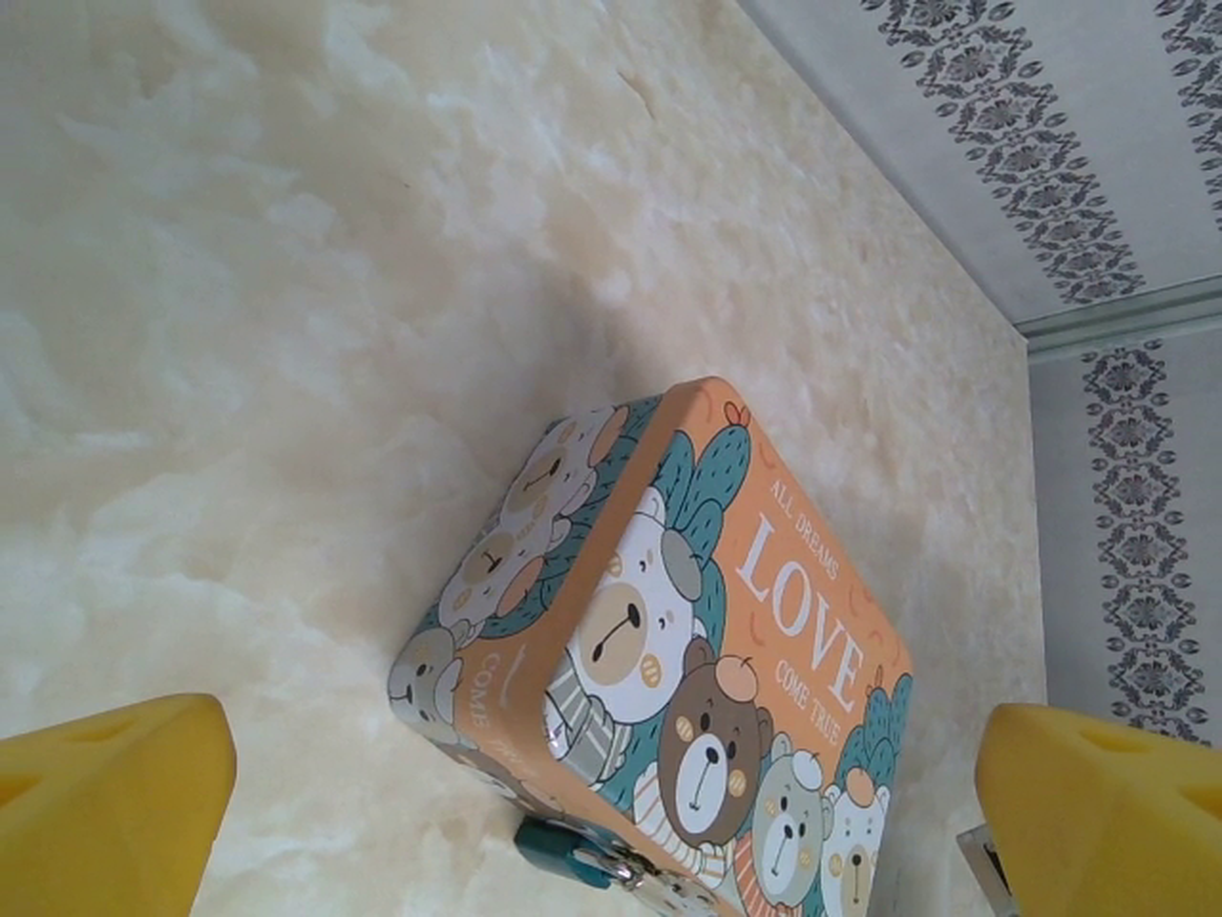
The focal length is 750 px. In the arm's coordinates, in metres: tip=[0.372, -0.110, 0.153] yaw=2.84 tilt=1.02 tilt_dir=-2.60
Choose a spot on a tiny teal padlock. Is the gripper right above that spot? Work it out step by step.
Tiny teal padlock: pixel (558, 847)
Where the gripper would land: (194, 688)
Error right in the picture ≈ 0.107 m
Error up in the picture ≈ -0.052 m
Picture right, in the arm's axes = (cos(yaw), sin(yaw)) = (cos(2.84), sin(2.84)) = (-0.955, 0.297)
Picture up, in the arm's axes = (-sin(yaw), cos(yaw)) = (-0.297, -0.955)
Move = error right · picture right + error up · picture up = 0.107 · (-0.955, 0.297) + (-0.052) · (-0.297, -0.955) = (-0.087, 0.081) m
New position = tip + move = (0.372, -0.110) + (-0.087, 0.081) = (0.285, -0.029) m
Distance to move = √((-0.087)² + 0.081²) = 0.119 m
Lined up (within 0.02 m)? 0.119 ≥ 0.02, so no
